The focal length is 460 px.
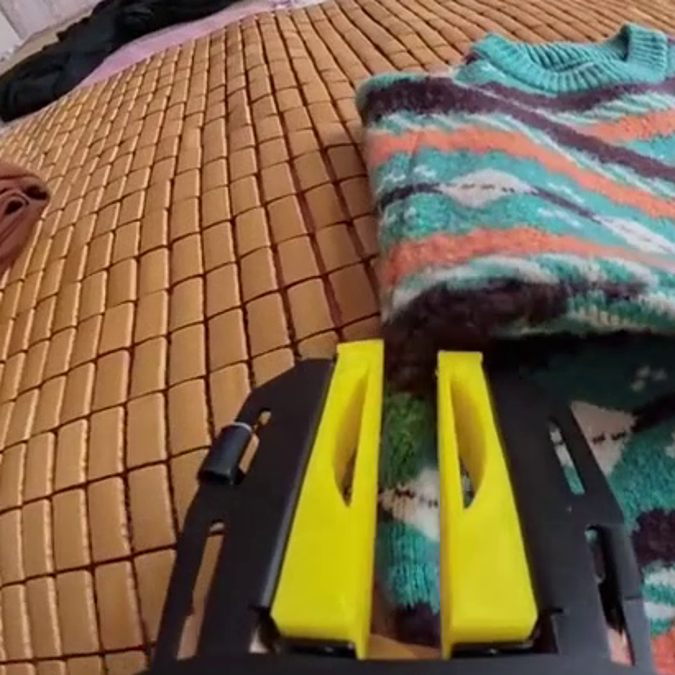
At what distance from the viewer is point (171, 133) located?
1.541ft

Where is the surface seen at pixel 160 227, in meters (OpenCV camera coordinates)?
(-0.148, -0.089, 0.365)

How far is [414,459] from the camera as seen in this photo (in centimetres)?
18.3

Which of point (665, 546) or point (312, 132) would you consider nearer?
point (665, 546)

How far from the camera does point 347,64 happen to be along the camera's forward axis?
1.603 feet

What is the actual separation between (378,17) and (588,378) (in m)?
0.620

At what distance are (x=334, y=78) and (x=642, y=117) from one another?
0.321m

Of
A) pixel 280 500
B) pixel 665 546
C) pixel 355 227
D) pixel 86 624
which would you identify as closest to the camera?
pixel 280 500

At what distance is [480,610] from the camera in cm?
5.9

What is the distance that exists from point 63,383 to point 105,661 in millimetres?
183

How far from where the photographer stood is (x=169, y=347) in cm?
29.2

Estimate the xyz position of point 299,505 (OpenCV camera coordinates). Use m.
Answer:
(-0.007, 0.030, 0.080)

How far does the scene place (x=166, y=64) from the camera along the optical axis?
63.9 centimetres

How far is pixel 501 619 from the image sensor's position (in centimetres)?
5.7

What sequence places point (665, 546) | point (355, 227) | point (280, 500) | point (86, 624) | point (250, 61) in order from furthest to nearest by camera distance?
point (250, 61) → point (355, 227) → point (86, 624) → point (665, 546) → point (280, 500)

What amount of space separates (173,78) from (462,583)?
2.353ft

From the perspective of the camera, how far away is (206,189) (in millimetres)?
381

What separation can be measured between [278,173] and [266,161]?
0.026 meters

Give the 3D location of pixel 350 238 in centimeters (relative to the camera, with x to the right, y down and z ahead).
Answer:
(0.8, -6.6, 30.5)

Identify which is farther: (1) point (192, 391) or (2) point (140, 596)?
(1) point (192, 391)

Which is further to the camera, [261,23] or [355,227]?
[261,23]

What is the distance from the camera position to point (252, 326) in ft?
0.919

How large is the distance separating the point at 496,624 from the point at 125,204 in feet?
1.443
